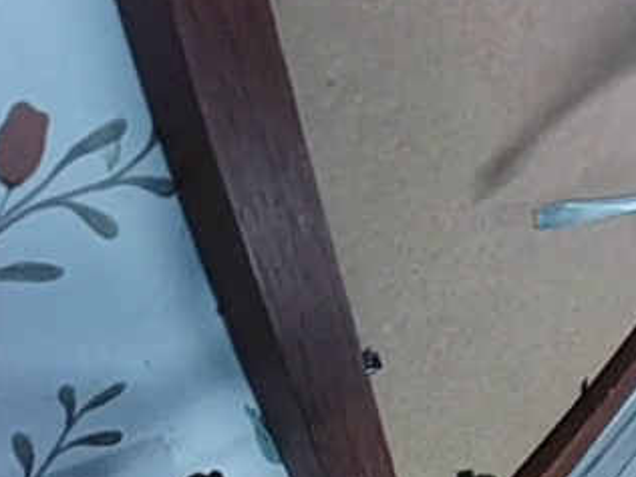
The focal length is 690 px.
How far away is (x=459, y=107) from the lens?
0.130 m

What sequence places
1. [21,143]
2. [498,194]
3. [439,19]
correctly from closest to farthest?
[21,143] → [439,19] → [498,194]

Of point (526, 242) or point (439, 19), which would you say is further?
point (526, 242)

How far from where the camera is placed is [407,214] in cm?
12.7

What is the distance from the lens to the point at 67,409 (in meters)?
0.099

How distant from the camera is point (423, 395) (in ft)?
0.473

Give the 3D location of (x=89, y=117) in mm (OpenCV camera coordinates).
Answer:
(-32, -16, 91)

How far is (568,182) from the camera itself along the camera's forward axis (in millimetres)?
165

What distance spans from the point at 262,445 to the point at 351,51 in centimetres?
7.4

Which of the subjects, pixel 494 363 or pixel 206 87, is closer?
pixel 206 87

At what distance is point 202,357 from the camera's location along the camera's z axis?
0.113m

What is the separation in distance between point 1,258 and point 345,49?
0.062 metres

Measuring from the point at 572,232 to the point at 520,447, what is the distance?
0.062 meters

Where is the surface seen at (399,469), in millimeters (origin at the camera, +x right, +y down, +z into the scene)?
(17, 51, 145)

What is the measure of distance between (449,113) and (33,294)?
3.22 inches

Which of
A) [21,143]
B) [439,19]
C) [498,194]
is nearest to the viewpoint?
[21,143]

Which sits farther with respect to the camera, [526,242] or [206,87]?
[526,242]

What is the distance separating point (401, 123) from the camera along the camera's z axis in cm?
12.1

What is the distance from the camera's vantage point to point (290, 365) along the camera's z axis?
107mm

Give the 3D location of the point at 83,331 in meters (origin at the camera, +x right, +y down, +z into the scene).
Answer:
(-0.035, 0.014, 0.098)

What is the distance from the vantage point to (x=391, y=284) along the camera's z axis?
0.129m

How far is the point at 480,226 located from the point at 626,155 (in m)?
0.073
